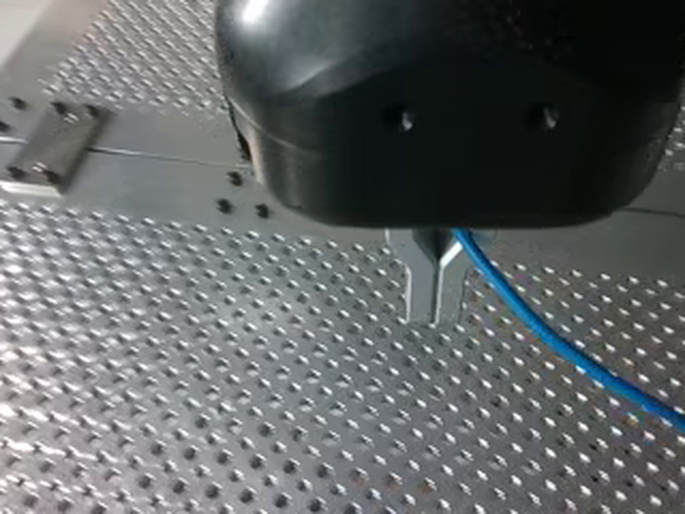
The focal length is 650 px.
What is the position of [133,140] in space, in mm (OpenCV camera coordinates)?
(-174, -97, 562)

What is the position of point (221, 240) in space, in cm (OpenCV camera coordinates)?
(-8.9, -1.2, 49.1)

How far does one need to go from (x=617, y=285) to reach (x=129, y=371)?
337 millimetres

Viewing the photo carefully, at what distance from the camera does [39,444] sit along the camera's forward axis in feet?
1.308

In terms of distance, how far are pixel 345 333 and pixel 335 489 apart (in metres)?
0.104

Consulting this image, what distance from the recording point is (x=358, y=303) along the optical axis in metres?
0.453

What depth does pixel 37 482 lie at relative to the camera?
15.10 inches

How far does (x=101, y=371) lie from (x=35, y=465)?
66mm

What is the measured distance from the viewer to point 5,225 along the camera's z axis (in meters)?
0.507

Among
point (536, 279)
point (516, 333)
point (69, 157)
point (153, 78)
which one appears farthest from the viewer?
point (153, 78)

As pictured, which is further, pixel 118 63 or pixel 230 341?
pixel 118 63

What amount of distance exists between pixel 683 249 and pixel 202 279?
1.160 feet

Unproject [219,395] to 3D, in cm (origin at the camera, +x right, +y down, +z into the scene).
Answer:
(-7.7, 8.7, 41.3)

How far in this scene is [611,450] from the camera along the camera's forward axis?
0.379 metres

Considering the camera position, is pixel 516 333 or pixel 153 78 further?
pixel 153 78

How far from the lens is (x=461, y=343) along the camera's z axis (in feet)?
1.406

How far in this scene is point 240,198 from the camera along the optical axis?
20.37 inches

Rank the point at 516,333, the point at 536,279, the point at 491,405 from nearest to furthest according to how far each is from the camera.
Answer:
the point at 491,405 → the point at 516,333 → the point at 536,279

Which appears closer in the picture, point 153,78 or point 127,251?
point 127,251

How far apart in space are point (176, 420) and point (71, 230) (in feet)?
0.605

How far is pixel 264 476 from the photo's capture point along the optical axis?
379 millimetres

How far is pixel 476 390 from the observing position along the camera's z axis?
0.407m

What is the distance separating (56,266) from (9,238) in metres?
0.049
